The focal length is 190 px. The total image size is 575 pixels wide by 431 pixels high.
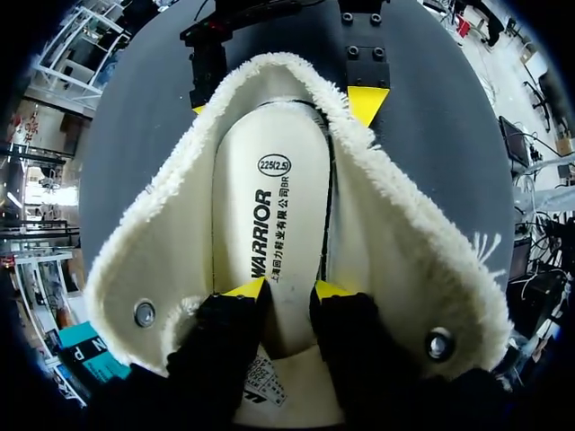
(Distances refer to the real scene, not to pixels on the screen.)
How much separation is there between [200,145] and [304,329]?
105 mm

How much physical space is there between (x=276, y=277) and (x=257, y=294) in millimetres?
16

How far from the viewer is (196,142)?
7.0cm

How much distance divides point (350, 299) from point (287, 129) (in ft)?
0.283

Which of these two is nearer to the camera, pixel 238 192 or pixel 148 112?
pixel 238 192

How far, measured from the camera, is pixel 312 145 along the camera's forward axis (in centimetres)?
8.9

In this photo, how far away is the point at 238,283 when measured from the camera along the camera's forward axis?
0.097m

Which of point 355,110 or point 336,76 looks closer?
point 355,110

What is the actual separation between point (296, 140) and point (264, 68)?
4.3 centimetres

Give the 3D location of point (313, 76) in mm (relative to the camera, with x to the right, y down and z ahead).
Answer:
(11, -61, 70)

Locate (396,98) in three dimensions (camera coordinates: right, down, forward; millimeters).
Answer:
(76, -80, 101)

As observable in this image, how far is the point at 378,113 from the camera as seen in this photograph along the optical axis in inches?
4.11

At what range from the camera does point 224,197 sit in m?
0.096

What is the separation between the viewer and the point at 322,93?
2.73 inches

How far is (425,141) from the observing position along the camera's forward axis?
0.319ft

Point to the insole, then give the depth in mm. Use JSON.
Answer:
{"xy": [270, 225], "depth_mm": 94}

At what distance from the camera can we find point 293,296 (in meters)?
0.093
